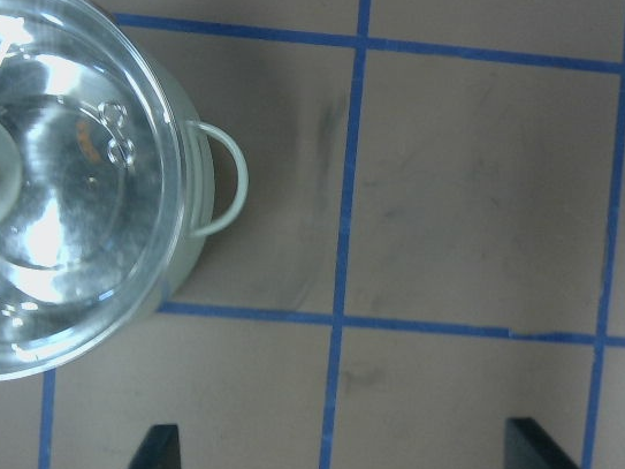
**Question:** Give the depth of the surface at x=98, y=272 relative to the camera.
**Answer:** approximately 34.5 cm

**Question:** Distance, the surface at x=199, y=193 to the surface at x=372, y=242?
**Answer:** approximately 18.0 cm

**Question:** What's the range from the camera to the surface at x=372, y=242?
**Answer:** approximately 46.1 cm

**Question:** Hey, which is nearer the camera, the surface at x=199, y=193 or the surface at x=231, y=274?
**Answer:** the surface at x=199, y=193

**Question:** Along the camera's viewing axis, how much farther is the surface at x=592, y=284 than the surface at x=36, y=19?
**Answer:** approximately 15.6 cm

